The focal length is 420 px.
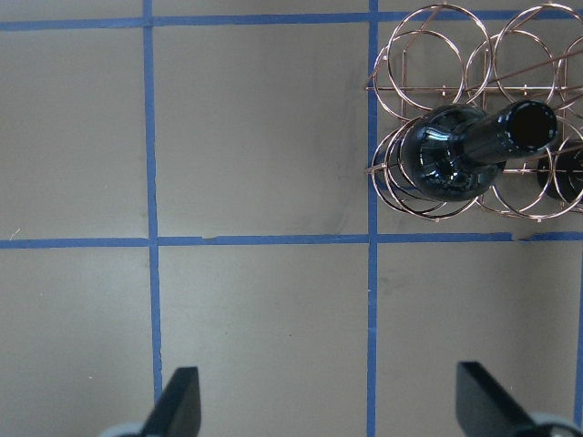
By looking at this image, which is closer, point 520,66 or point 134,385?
point 520,66

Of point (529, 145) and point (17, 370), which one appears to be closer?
point (529, 145)

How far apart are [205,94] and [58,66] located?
0.533 feet

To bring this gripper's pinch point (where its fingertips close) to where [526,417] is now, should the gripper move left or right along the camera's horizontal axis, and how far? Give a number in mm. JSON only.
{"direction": "right", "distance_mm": 50}

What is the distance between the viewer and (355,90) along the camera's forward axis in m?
0.455

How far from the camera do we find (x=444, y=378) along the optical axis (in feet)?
1.570

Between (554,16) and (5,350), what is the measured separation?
715 mm

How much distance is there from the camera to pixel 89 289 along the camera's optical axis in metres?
0.475

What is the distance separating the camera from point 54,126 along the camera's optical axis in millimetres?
461

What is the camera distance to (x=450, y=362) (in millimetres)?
477

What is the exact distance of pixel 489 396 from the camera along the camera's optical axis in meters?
0.120

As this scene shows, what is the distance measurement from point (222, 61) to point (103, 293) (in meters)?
0.291

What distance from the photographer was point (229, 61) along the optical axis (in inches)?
17.86

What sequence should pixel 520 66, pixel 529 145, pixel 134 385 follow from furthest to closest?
1. pixel 134 385
2. pixel 520 66
3. pixel 529 145

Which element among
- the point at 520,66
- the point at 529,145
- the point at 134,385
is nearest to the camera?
the point at 529,145

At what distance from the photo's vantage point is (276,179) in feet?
1.520

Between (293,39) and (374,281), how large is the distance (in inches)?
10.98

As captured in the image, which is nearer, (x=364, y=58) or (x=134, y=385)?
(x=364, y=58)

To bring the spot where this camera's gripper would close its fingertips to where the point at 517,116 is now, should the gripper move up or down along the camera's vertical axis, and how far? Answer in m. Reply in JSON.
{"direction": "up", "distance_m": 0.109}

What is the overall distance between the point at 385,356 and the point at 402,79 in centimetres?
30.8

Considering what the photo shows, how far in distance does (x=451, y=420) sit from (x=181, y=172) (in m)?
0.416

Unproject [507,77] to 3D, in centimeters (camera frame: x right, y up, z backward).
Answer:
(22.7, 14.9, -45.2)

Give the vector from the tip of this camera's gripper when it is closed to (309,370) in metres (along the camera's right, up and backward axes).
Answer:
(0.003, -0.116, -0.320)

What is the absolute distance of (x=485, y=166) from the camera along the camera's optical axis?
0.280m

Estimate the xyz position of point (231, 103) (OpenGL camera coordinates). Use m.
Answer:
(-0.071, 0.122, -0.457)

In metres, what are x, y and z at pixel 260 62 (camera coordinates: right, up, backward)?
(-0.040, 0.165, -0.453)

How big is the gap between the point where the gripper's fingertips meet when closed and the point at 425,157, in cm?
18.6
